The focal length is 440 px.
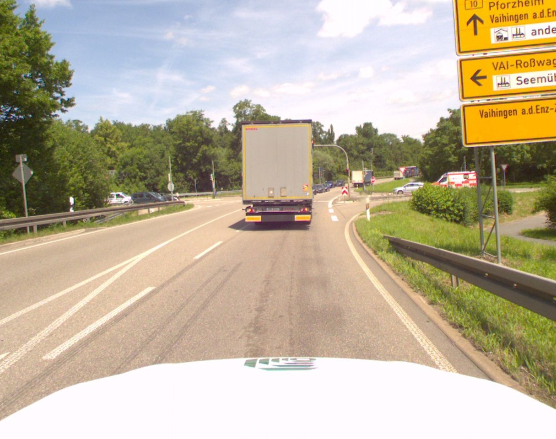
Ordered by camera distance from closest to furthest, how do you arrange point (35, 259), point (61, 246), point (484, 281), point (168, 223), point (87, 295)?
1. point (484, 281)
2. point (87, 295)
3. point (35, 259)
4. point (61, 246)
5. point (168, 223)

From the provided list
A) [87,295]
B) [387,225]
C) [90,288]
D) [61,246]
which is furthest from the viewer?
[387,225]

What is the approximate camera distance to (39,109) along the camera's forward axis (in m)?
16.2

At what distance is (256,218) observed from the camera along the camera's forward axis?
1606 centimetres

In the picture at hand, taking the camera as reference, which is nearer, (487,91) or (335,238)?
(487,91)

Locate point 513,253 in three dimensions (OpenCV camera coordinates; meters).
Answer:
(5.06, 0.71, 9.68)

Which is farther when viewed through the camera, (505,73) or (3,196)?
(3,196)

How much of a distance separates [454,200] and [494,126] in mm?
16347

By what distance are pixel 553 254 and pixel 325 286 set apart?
5299 mm

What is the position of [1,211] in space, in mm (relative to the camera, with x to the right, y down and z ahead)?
(-9640, -287, 15359)

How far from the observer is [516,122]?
7606 mm

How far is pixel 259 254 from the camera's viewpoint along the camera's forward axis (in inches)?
409

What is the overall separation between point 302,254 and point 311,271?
6.72ft

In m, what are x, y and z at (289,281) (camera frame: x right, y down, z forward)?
(0.18, 1.00, 7.35)

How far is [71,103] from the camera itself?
64.1ft

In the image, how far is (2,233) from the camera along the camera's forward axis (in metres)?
14.8

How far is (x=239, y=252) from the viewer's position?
11.0 meters

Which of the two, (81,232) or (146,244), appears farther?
(81,232)

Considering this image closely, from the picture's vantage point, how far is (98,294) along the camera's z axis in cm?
680

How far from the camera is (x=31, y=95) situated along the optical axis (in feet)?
52.4

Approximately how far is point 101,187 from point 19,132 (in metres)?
19.6

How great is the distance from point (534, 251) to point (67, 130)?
3204 cm

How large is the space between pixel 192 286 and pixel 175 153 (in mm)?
70558
